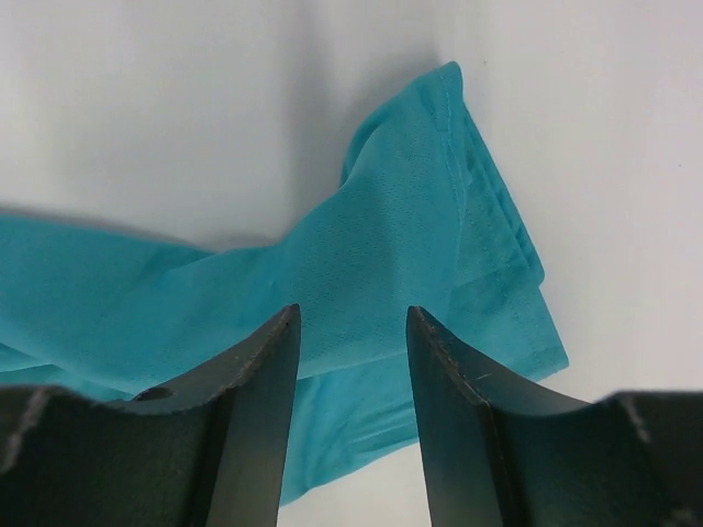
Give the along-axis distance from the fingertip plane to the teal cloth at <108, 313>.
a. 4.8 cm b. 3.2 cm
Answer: a
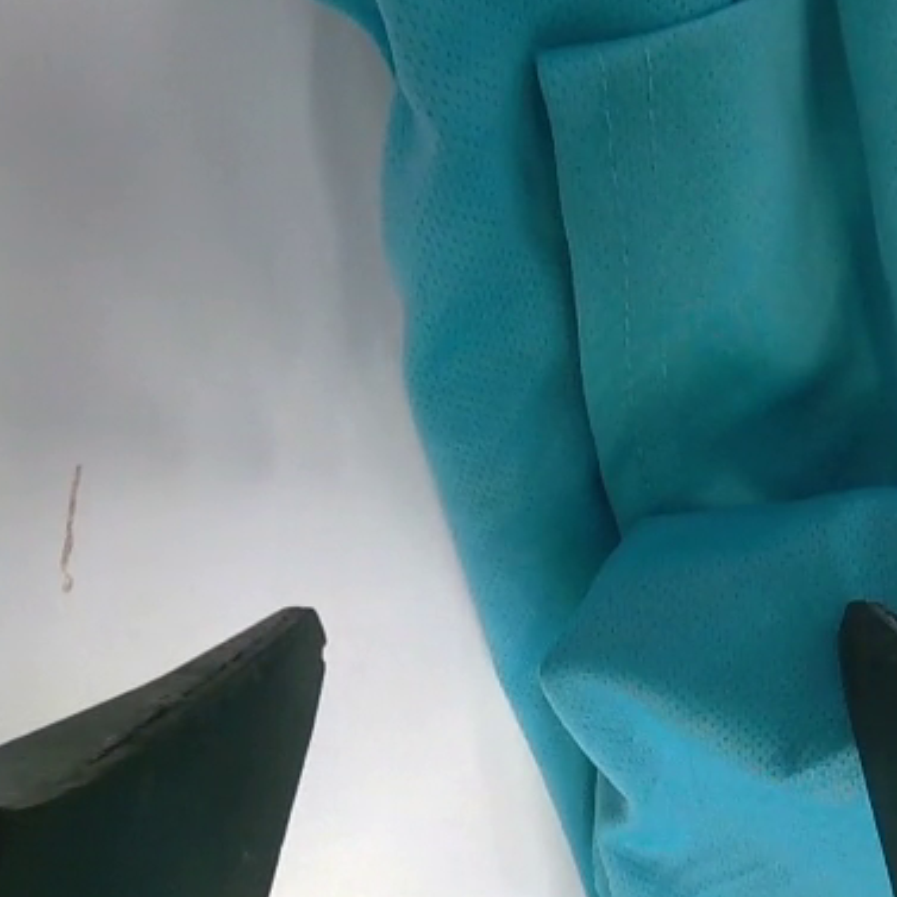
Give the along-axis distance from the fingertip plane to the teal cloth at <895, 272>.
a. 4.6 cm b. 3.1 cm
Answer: a
